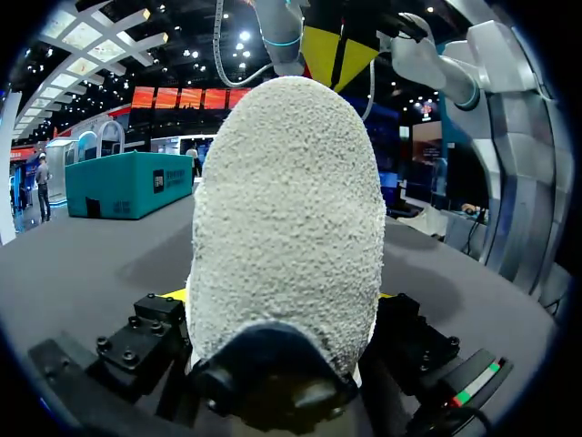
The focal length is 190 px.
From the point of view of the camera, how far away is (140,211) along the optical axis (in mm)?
321

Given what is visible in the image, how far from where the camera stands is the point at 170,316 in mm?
57

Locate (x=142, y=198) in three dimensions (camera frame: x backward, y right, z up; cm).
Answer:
(-32.5, -30.2, 4.0)

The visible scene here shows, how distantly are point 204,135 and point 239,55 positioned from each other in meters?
2.592

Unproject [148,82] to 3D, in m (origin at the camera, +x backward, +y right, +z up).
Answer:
(-3.557, -4.078, 4.053)

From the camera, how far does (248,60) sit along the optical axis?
403.3cm

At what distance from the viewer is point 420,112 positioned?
3.658m

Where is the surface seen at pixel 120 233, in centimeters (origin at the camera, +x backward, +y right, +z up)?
(-24.0, -28.1, -2.7)

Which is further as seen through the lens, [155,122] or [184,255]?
[155,122]

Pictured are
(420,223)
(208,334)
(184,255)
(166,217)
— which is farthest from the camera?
(420,223)

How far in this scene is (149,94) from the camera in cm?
380.9

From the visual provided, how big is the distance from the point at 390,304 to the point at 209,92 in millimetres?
6228

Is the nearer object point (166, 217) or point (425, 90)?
point (166, 217)

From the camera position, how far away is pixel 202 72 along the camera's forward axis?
4.104m

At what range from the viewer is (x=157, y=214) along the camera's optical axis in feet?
1.211

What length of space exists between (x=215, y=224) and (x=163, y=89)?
6540 millimetres

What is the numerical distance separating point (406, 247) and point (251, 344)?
0.309m

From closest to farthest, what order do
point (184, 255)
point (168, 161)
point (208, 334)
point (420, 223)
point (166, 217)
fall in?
1. point (208, 334)
2. point (184, 255)
3. point (166, 217)
4. point (168, 161)
5. point (420, 223)

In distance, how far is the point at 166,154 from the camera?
0.420 meters

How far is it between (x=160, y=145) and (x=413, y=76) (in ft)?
19.641

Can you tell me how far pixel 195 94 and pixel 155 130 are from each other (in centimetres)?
158.6

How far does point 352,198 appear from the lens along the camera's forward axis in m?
0.054

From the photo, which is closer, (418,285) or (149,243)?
(418,285)
